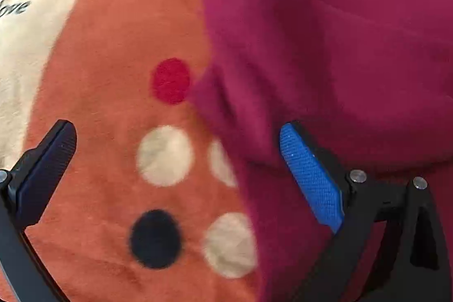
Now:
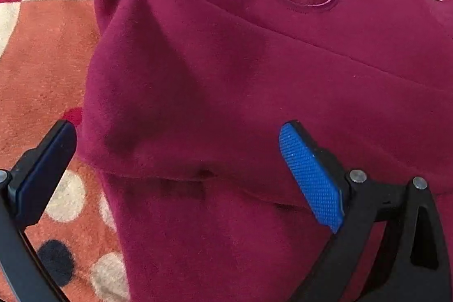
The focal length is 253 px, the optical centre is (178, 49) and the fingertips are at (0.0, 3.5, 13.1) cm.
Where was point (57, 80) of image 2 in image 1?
[143, 33]
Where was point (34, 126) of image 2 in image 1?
[119, 81]
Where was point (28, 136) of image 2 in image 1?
[112, 93]
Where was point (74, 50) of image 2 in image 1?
[158, 3]
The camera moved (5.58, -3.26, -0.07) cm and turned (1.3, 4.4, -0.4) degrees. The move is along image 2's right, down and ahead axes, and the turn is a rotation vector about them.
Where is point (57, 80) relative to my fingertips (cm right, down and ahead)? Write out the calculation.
In image 1: (143, 33)
Lens distortion: too large to triangulate
Depth by eye ≈ 18.0 cm
Right of the camera ≈ -9.4 cm
Down from the camera ≈ 2.4 cm
From the fingertips = (right, down, depth) - fingertips = (-9.4, 2.4, 18.0) - (0.0, 3.5, 13.1) = (-9.4, -1.1, 4.9) cm
Between the fingers? no
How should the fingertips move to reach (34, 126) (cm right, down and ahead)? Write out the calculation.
In image 1: (119, 81)
Lens distortion: too large to triangulate
Depth by eye ≈ 15.6 cm
Right of the camera ≈ -10.5 cm
Down from the camera ≈ 5.6 cm
From the fingertips = (right, down, depth) - fingertips = (-10.5, 5.6, 15.6) - (0.0, 3.5, 13.1) = (-10.5, 2.1, 2.5) cm
Between the fingers? no
